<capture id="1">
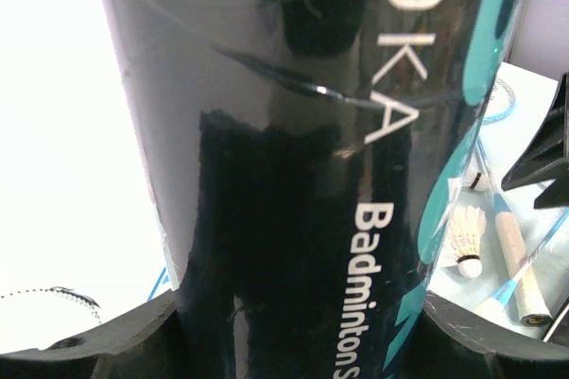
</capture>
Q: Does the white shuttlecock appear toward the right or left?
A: right
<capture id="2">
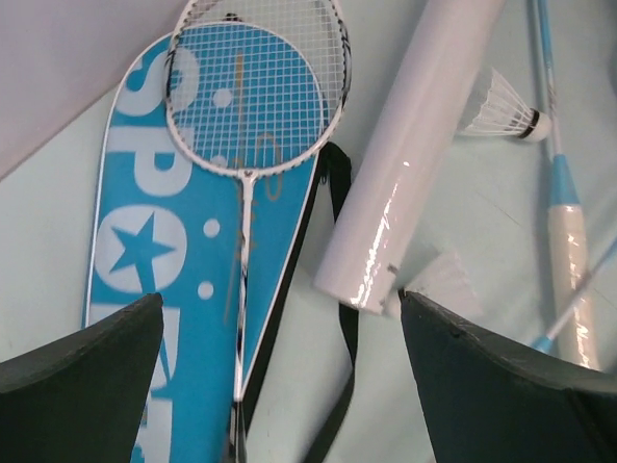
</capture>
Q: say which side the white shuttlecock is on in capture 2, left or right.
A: right
